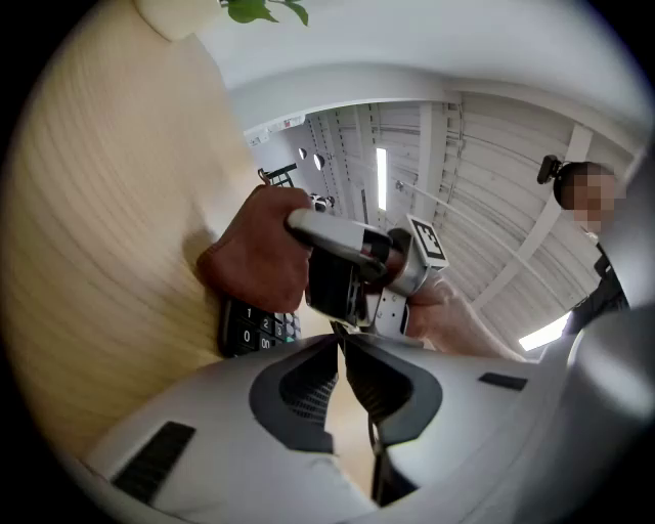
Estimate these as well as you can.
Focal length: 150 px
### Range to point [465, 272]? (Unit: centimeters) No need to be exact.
234cm or so.

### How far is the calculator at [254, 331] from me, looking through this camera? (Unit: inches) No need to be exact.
Around 4in.

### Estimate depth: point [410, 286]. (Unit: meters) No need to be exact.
Somewhere near 0.15m.

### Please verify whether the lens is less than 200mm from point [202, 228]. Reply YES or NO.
YES

